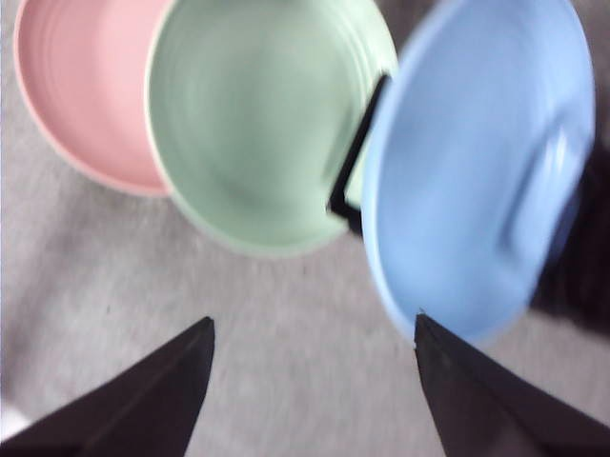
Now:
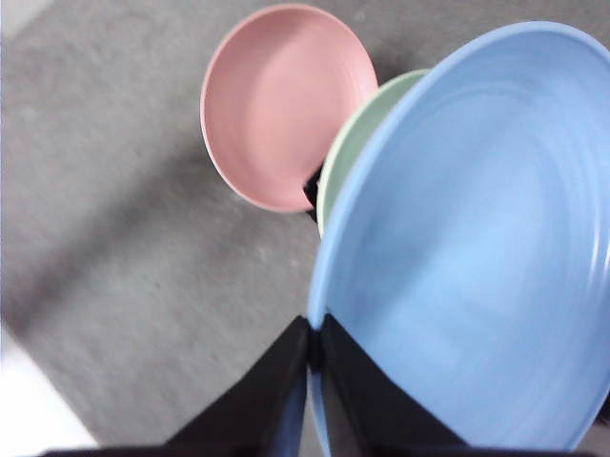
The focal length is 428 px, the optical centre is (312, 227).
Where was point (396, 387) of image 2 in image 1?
on the gripper
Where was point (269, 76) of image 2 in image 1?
[112, 39]
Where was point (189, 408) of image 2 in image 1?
hidden
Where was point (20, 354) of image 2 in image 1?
[12, 414]
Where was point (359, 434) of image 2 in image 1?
on the gripper
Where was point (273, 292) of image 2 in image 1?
[219, 282]
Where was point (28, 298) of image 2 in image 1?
[4, 356]
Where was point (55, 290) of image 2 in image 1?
[24, 342]
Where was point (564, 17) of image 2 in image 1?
out of view
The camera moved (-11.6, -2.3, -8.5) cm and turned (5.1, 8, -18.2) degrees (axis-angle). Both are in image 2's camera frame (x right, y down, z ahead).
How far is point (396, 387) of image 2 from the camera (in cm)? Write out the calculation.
In image 1: it moves with the camera, so can't triangulate
Depth ≈ 8.2 cm
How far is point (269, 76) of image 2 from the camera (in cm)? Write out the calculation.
In image 1: (112, 39)
Lens distortion: small
Corrected for the turn = (112, 39) rotated by (-5.1, -8, 18.2) degrees = (112, 9)
Parallax in x = 112 − 269 = -157 px
Pixels from centre = 112 − 312 = -200 px
Depth = (focal length × move right − pixels from centre × move ahead) ÷ parallax = (428 × (-11.6) − (-200) × (-8.5)) ÷ (-157) = (-4964.8 − 1700) ÷ (-157) = -6664.8 ÷ (-157) = 42.5 cm
